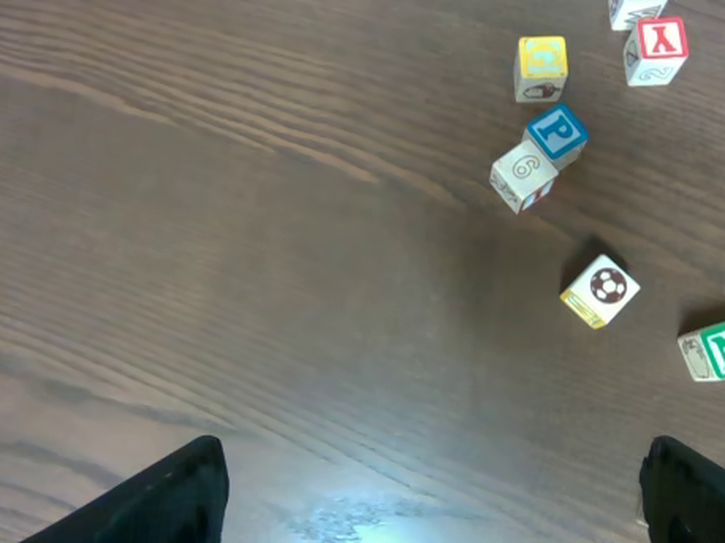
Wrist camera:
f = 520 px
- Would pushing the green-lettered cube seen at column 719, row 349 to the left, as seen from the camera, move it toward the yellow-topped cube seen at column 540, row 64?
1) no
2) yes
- 2
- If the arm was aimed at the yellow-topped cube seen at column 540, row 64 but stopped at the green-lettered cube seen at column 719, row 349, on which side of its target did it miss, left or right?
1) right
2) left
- 1
